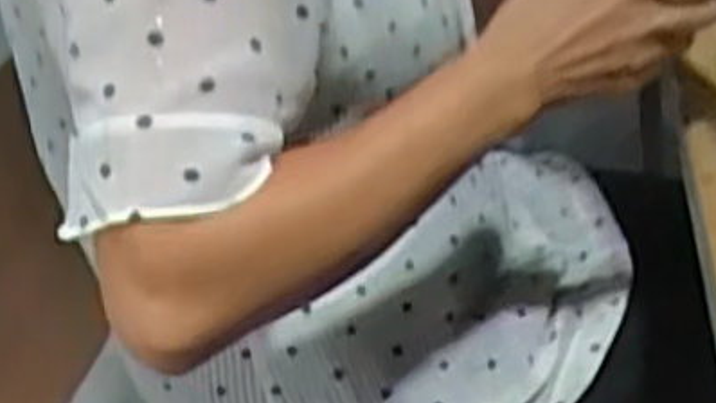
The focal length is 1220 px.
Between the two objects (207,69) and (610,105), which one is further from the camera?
(610,105)

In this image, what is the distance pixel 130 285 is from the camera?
581 mm

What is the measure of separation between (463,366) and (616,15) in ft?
0.799

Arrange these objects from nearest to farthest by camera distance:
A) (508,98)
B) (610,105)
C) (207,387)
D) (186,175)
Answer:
1. (186,175)
2. (508,98)
3. (207,387)
4. (610,105)

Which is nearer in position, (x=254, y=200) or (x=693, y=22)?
(x=254, y=200)

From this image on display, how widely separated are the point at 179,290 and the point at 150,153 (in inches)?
2.54

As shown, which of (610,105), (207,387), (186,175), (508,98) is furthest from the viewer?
(610,105)

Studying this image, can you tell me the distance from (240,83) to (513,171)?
38.3 cm

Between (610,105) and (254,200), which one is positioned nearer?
(254,200)

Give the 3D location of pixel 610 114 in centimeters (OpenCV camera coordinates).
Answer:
(19.8, -6.9, 94.6)

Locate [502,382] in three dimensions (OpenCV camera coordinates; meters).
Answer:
(0.091, 0.114, 0.760)

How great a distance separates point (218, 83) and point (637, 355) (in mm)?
347

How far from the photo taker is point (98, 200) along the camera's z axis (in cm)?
58.8

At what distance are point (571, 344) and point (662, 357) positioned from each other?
0.060 meters

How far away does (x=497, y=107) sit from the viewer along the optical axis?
2.018 ft

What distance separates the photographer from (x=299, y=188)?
585 mm

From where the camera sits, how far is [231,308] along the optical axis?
0.598 m

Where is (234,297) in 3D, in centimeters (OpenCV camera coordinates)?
(-5.9, 4.6, 59.6)

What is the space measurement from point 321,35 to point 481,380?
0.249 m

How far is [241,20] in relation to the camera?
554 mm

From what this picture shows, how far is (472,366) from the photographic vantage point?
75.3 centimetres

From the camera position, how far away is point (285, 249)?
586mm

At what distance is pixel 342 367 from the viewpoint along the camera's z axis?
738 millimetres
